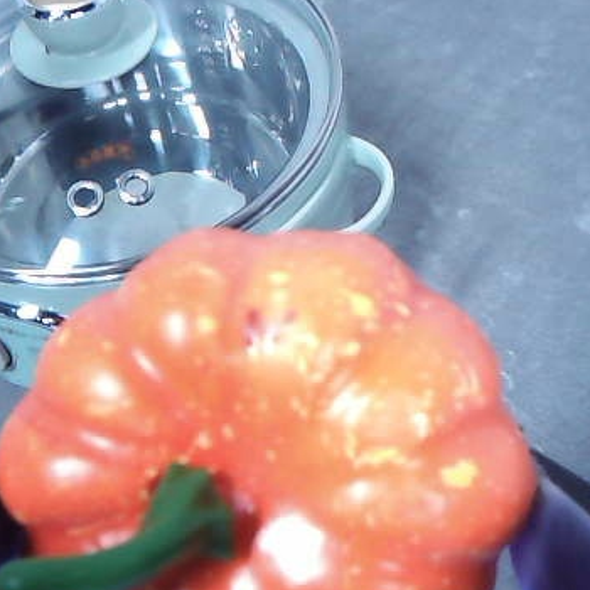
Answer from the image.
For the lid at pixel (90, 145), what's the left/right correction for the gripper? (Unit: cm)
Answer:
11.4 centimeters to the left.
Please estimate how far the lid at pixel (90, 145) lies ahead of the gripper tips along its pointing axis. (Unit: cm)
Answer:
38.7 centimeters.
